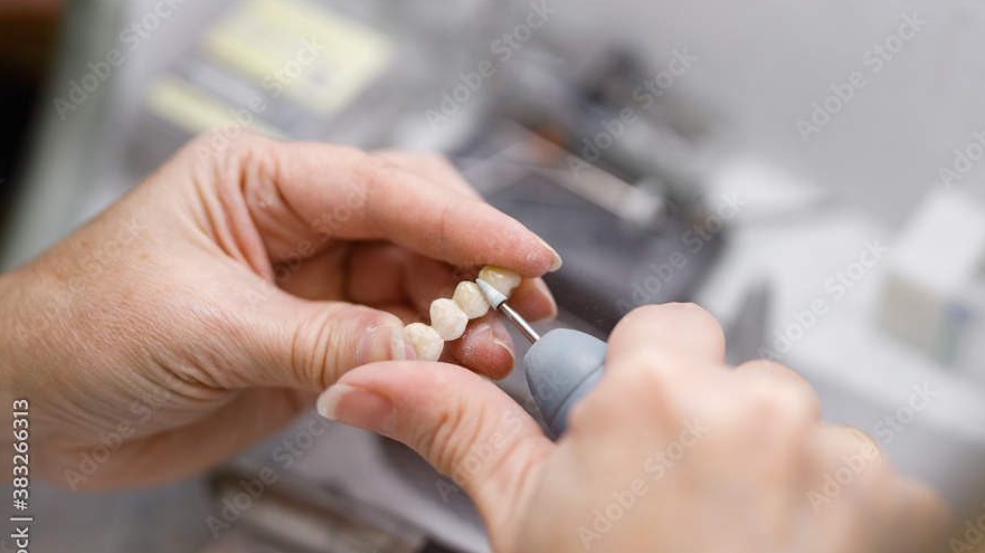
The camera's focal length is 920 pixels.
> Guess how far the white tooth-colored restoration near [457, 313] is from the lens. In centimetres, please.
22.3
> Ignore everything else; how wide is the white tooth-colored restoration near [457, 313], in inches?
0.3
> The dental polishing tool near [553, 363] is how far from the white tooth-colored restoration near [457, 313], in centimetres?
3.7
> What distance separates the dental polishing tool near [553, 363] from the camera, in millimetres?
195
